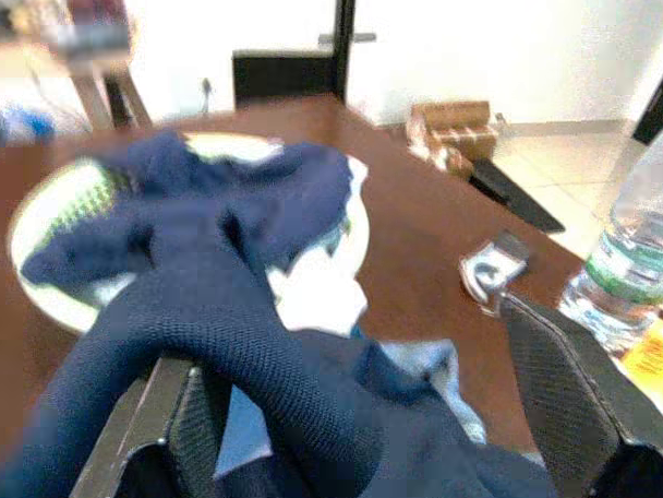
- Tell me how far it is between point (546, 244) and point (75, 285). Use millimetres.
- 491 mm
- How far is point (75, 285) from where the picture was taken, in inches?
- 13.9 in
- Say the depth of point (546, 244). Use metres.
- 0.522 m
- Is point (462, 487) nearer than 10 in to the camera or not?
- yes
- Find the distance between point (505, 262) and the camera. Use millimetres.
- 472 mm
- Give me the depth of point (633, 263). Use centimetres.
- 33.3 cm
